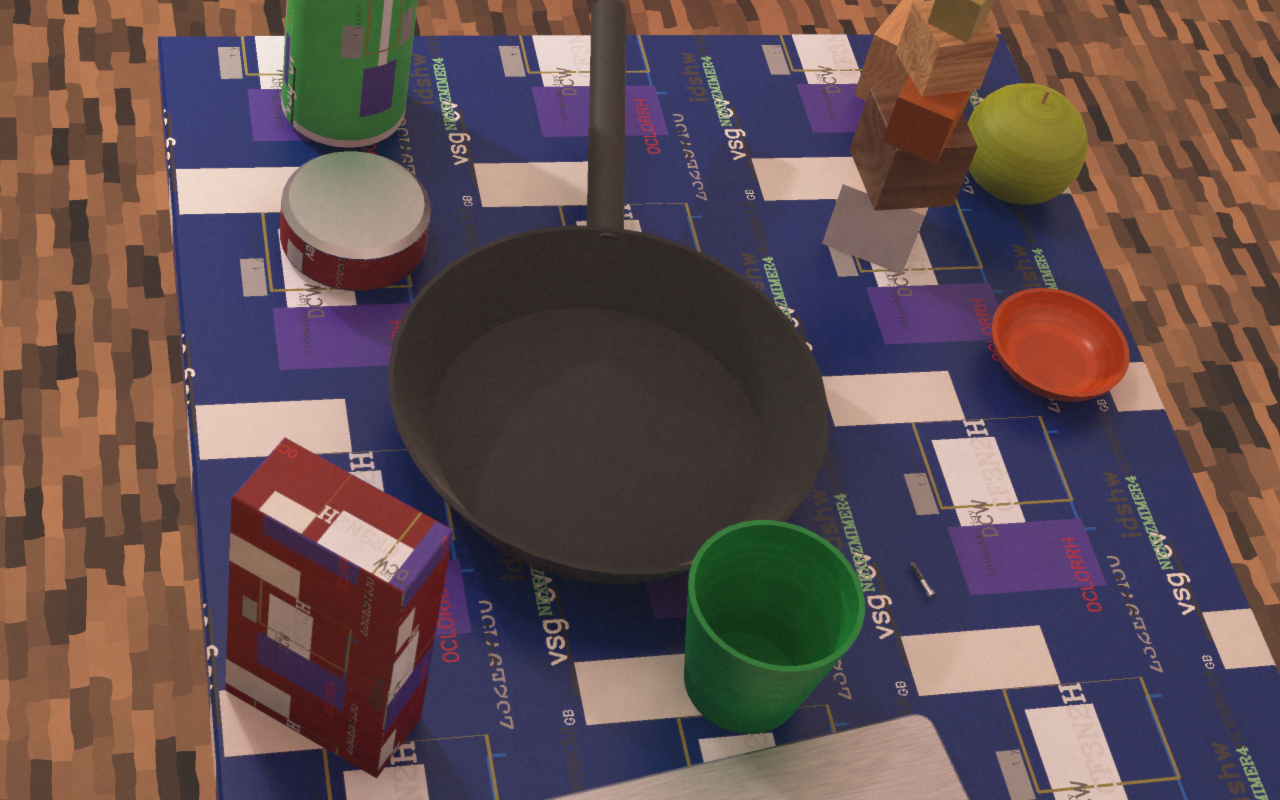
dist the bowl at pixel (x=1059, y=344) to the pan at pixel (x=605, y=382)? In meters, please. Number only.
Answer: 0.28
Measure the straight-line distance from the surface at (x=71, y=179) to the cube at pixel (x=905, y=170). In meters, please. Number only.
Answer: 1.33
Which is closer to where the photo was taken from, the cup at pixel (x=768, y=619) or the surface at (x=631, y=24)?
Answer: cup at pixel (x=768, y=619)
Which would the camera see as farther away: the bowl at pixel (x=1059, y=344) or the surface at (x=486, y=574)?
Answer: bowl at pixel (x=1059, y=344)
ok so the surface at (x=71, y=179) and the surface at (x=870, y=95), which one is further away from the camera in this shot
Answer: surface at (x=71, y=179)
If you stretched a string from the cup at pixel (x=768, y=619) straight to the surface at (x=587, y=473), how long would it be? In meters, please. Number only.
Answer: 0.13
